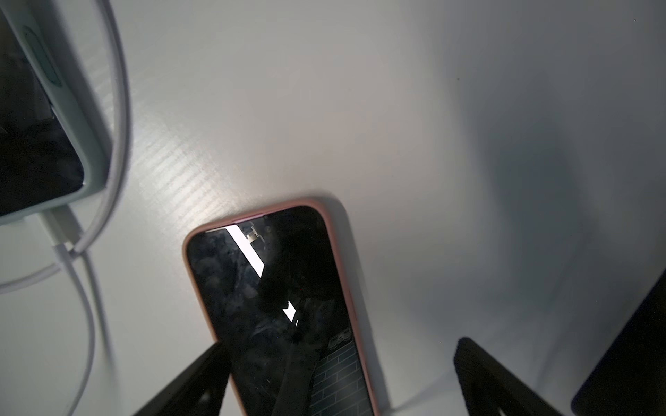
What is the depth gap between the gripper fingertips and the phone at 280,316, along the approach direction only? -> 2.5 centimetres
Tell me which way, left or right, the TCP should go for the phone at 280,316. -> left
